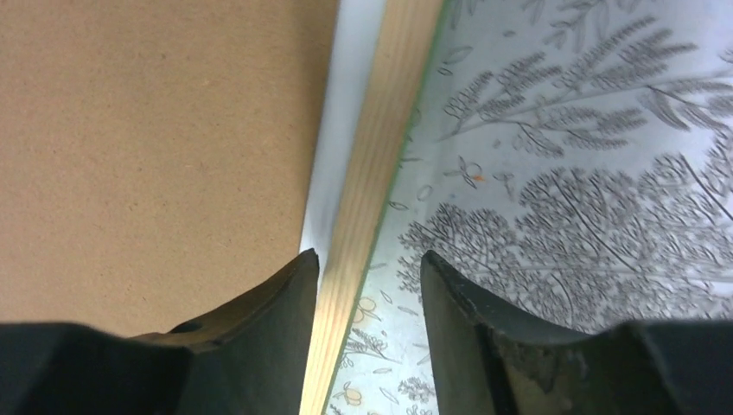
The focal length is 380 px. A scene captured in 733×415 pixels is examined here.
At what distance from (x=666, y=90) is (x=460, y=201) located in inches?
2.76

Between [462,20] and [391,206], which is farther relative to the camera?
[391,206]

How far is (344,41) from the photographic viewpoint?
0.388 ft

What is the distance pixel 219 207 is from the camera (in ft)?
0.53

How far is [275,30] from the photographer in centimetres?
12.1

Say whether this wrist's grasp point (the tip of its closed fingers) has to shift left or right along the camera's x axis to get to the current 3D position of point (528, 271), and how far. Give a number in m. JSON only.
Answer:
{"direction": "right", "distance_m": 0.063}

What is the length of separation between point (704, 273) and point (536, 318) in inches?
3.70

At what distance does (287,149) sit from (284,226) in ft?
0.11

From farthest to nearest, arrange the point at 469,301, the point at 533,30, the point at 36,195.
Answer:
the point at 36,195 → the point at 533,30 → the point at 469,301

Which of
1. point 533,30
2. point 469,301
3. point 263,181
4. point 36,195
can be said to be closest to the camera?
point 469,301

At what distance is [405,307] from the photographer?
0.17 metres

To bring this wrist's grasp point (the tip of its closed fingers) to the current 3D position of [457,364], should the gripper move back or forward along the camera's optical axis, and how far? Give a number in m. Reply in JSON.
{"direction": "back", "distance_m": 0.064}

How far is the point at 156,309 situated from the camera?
20.3 centimetres

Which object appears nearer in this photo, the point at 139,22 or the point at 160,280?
the point at 139,22

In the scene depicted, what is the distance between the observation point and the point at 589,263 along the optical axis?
0.14 metres

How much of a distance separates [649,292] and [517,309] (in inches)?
3.42

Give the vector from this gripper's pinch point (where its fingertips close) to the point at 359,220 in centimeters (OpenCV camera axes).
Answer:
(-0.4, -1.5, 0.0)

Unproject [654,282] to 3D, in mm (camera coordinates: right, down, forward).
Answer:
(104, 26, 135)

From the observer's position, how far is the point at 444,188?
141mm

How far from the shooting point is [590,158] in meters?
0.12

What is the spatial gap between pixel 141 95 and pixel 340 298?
11.6 centimetres

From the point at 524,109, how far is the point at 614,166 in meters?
0.04

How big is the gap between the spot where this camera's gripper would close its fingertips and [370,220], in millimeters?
15

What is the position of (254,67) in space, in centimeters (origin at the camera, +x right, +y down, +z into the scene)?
(-4.0, -5.0, 12.8)

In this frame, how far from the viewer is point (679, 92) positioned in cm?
10.8

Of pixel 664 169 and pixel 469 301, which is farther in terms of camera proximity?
pixel 664 169

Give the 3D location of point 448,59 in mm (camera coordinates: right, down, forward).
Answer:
(25, -49, 121)
